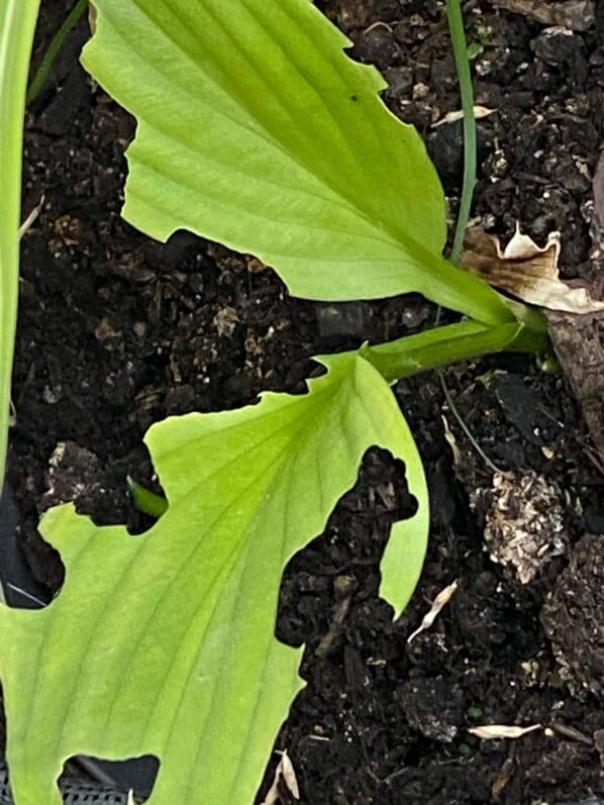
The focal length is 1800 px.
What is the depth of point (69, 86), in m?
0.376
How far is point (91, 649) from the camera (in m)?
0.293
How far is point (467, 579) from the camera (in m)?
0.342
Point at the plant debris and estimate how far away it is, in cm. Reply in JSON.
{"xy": [522, 521], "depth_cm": 33.4}
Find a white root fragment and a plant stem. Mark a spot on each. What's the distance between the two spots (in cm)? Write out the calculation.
White root fragment: pixel (502, 731), depth ≈ 33.4 cm
Plant stem: pixel (450, 347), depth ≈ 32.4 cm
Difference in the image plane ≈ 7.2 cm
Depth difference = 33.4 − 32.4 = 1.0 cm
Distance = √(difference in the image plane² + depth difference²) = √(7.2² + 1.0²) = 7.3 cm
